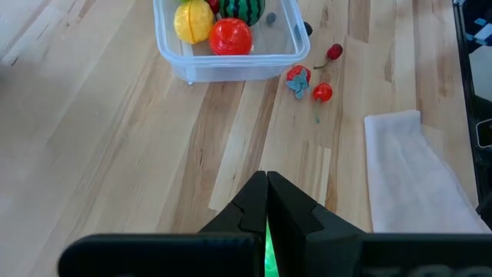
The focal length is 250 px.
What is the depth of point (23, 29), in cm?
28.5
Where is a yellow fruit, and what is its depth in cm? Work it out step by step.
Location: (194, 16)
Edge pixels: (174, 21), (212, 21)
Size in the image = 212 - 174 = 38 px
Actual size ≈ 4.7 cm
Distance = focal length × actual size / size in the image = 250 × 4.7 / 38 = 30.9 cm
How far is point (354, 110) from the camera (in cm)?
35.1
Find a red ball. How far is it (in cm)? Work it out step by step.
Location: (231, 37)
Edge pixels: (210, 36), (251, 36)
Size in the image = 251 - 210 = 41 px
Actual size ≈ 5.2 cm
Distance = focal length × actual size / size in the image = 250 × 5.2 / 41 = 31.7 cm
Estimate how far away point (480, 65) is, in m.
0.454
